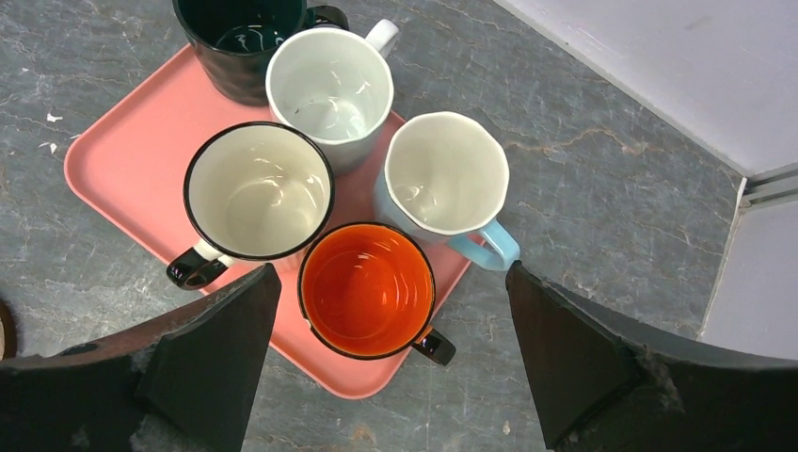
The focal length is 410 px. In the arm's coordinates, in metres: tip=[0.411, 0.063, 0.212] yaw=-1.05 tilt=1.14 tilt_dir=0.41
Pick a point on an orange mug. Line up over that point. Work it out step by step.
Orange mug: pixel (367, 282)
Spot straight below the gripper: (341, 302)
Gap right in the image ~ 0.020 m
Gap up in the image ~ 0.017 m
Image right, in the arm's axes = (cos(yaw), sin(yaw)) = (cos(-1.05), sin(-1.05)) = (0.498, -0.867)
Image up, in the arm's axes = (-sin(yaw), cos(yaw)) = (0.867, 0.498)
Move = gap right * image right + gap up * image up = 0.020 * (0.498, -0.867) + 0.017 * (0.867, 0.498) = (0.025, -0.009) m
Goal = tip + move = (0.411, 0.063) + (0.025, -0.009) = (0.436, 0.054) m
Length of the move = sqrt(0.025**2 + (-0.009)**2) = 0.027 m
Lined up before the move (within 0.02 m)? 0.027 >= 0.02, so no
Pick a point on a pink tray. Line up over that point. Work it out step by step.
Pink tray: pixel (128, 155)
Spot straight below the gripper: (341, 302)
Gap right in the image ~ -0.176 m
Gap up in the image ~ 0.114 m
Image right, in the arm's axes = (cos(yaw), sin(yaw)) = (cos(-1.05), sin(-1.05)) = (0.498, -0.867)
Image up, in the arm's axes = (-sin(yaw), cos(yaw)) = (0.867, 0.498)
Move = gap right * image right + gap up * image up = -0.176 * (0.498, -0.867) + 0.114 * (0.867, 0.498) = (0.011, 0.209) m
Goal = tip + move = (0.411, 0.063) + (0.011, 0.209) = (0.422, 0.272) m
Length of the move = sqrt(0.011**2 + 0.209**2) = 0.209 m
Lined up before the move (within 0.02 m)? 0.209 >= 0.02, so no
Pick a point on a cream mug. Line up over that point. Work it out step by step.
Cream mug: pixel (259, 188)
Spot straight below the gripper: (341, 302)
Gap right in the image ~ -0.072 m
Gap up in the image ~ 0.092 m
Image right, in the arm's axes = (cos(yaw), sin(yaw)) = (cos(-1.05), sin(-1.05)) = (0.498, -0.867)
Image up, in the arm's axes = (-sin(yaw), cos(yaw)) = (0.867, 0.498)
Move = gap right * image right + gap up * image up = -0.072 * (0.498, -0.867) + 0.092 * (0.867, 0.498) = (0.044, 0.108) m
Goal = tip + move = (0.411, 0.063) + (0.044, 0.108) = (0.455, 0.171) m
Length of the move = sqrt(0.044**2 + 0.108**2) = 0.117 m
Lined up before the move (within 0.02 m)? 0.117 >= 0.02, so no
